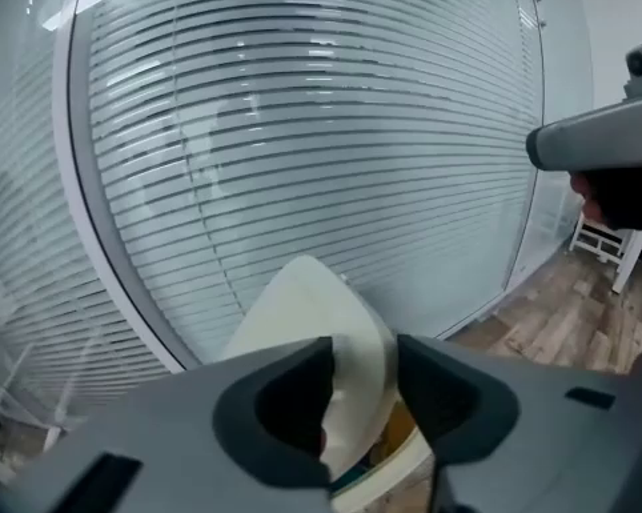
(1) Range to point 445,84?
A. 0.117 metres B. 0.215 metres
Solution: B
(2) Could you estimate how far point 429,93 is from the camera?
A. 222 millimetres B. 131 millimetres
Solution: A
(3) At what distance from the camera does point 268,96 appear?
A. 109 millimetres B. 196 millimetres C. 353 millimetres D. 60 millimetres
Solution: B
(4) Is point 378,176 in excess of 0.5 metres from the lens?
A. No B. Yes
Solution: A
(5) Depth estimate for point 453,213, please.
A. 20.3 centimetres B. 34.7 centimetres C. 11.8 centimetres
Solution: B
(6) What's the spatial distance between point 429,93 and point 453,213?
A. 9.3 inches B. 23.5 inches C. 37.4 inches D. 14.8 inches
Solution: A
